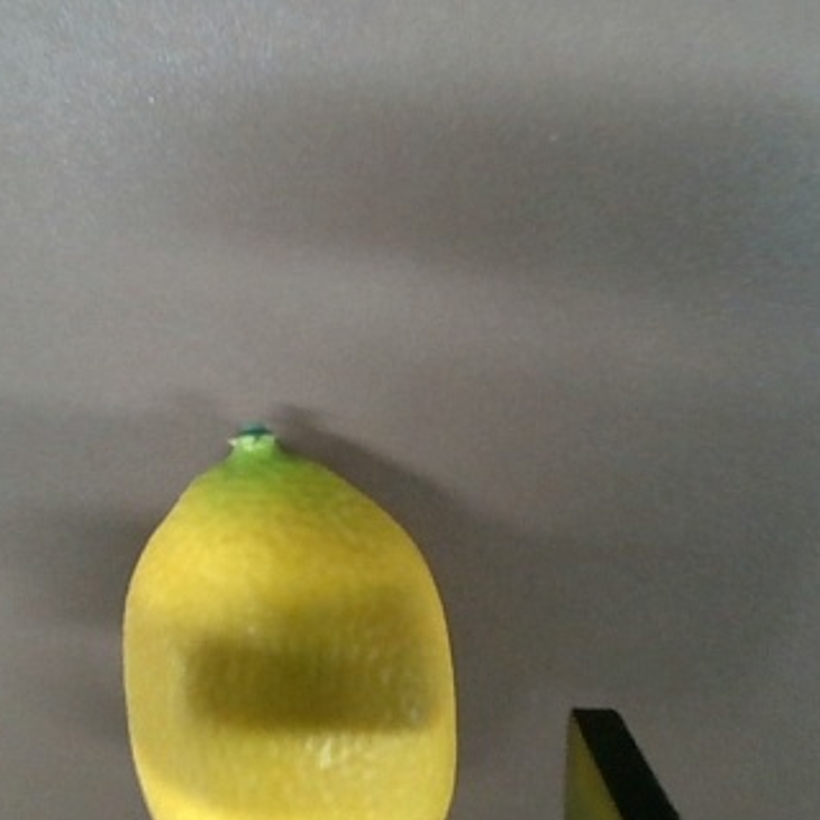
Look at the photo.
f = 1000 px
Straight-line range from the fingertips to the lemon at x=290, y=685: 13 millimeters.
